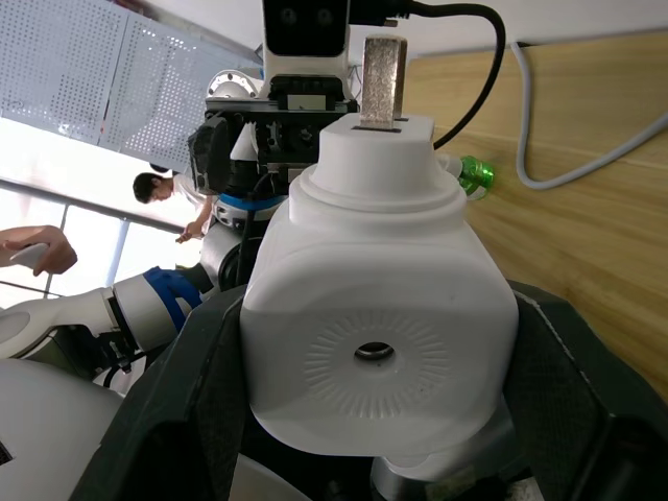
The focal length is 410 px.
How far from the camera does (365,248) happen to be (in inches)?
2.87

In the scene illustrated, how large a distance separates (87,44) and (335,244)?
142.4cm

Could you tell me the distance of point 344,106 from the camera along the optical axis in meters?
0.212

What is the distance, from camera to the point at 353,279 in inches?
2.88

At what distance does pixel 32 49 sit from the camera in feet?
3.674

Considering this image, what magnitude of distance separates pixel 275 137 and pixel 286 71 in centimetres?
3.4

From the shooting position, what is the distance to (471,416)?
0.090m

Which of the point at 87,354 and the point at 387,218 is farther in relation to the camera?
the point at 87,354

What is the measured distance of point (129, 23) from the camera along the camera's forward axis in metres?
1.163

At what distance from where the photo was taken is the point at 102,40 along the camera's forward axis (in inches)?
45.68

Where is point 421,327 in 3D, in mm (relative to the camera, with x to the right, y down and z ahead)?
(17, 14, 79)

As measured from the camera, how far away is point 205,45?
1250mm

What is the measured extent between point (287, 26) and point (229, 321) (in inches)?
6.54

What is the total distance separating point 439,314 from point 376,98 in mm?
45

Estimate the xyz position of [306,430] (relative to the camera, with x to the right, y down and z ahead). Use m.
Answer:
(-0.006, 0.040, 0.093)

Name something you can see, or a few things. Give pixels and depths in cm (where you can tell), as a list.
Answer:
- white cable (591, 167)
- heater (379, 330): 8.0 cm

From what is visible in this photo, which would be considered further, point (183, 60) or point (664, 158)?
point (183, 60)

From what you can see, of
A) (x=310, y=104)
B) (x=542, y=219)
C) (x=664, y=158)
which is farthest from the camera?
(x=542, y=219)
